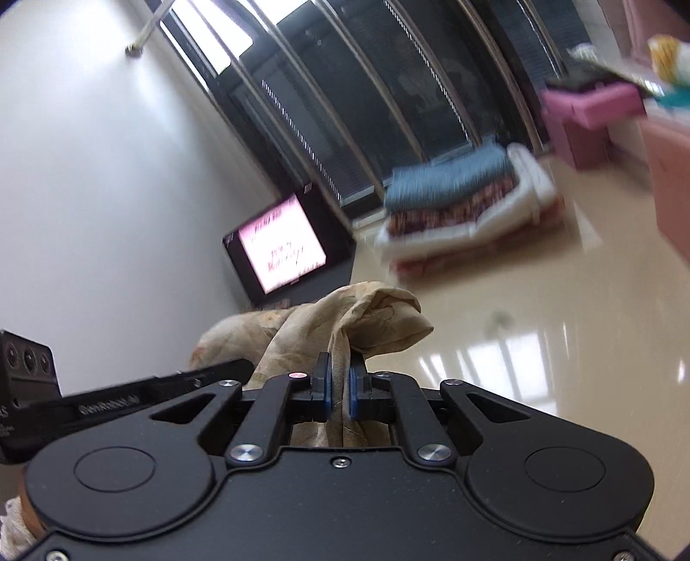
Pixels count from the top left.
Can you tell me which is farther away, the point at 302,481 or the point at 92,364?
The point at 92,364.
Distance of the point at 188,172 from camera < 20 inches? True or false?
False.
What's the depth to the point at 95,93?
20.8 inches.
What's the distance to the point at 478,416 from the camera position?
2.6 inches.
